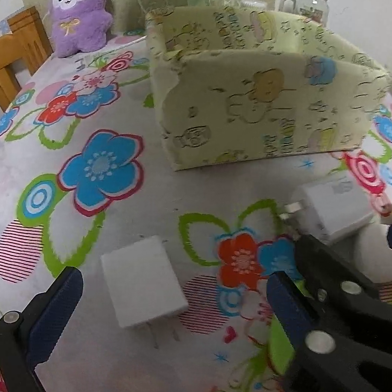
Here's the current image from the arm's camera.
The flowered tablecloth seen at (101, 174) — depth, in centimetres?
18.6 centimetres
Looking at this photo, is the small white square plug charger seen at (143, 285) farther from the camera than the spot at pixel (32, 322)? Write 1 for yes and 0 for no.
1
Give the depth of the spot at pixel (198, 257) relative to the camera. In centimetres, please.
14.8 centimetres
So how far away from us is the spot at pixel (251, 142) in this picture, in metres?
0.165 metres
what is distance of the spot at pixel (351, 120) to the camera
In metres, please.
0.157 metres
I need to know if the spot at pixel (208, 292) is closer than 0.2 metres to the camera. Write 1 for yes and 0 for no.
1
